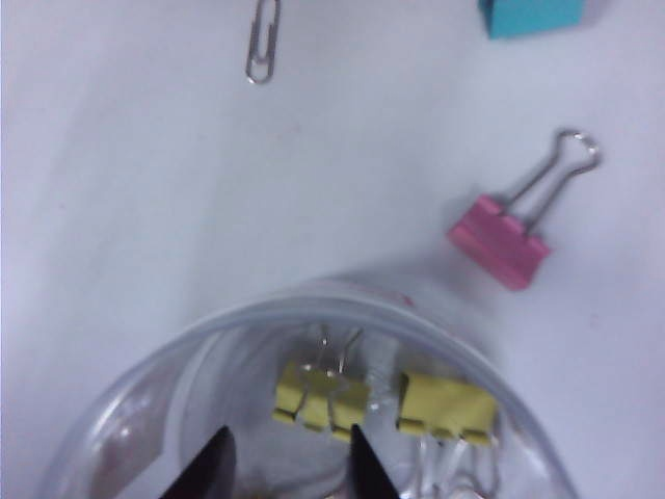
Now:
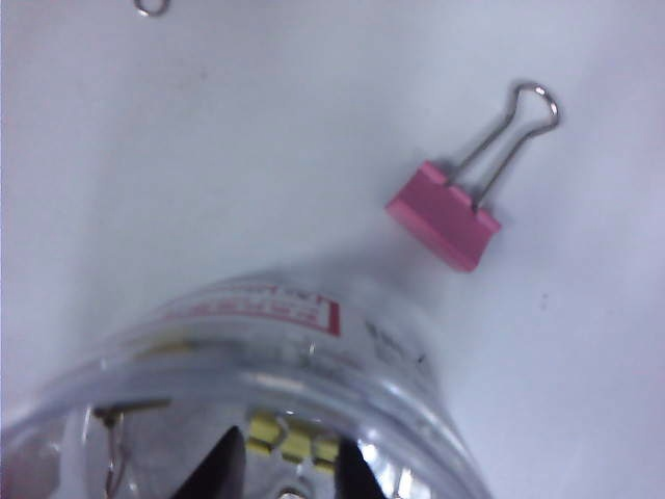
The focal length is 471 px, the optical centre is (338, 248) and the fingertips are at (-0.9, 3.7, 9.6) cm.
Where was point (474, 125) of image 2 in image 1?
[523, 164]
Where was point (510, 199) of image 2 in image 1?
[558, 226]
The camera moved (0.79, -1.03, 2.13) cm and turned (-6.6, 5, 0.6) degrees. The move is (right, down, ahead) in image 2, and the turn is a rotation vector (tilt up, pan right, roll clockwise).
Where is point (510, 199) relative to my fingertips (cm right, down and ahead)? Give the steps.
Same point in image 1: (558, 226)
Lens distortion: small
Corrected for the turn = (558, 226) rotated by (6.6, -5, -0.6) degrees = (512, 171)
Disparity in y = 171 - 199 = -28 px
Pixels from centre = 171 - 248 = -77 px
Depth = (focal length * move down - pixels from centre * move ahead) / disparity = (471 * (-1.03) - (-77) * 2.13) / (-28) = (-485.13 - (-164.01)) / (-28) = -321.12 / (-28) = 11.5 cm
Right of the camera = (x - centre x) * depth / focal length = (510 - 338) * 11.5 / 471 = 4.2 cm
Down from the camera = (y - centre y) * depth / focal length = (199 - 248) * 11.5 / 471 = -1.2 cm
From the fingertips = (right, down, depth) - fingertips = (4.2, -1.2, 11.5) - (-0.9, 3.7, 9.6) = (5.1, -4.9, 1.9) cm
Between the fingers? no
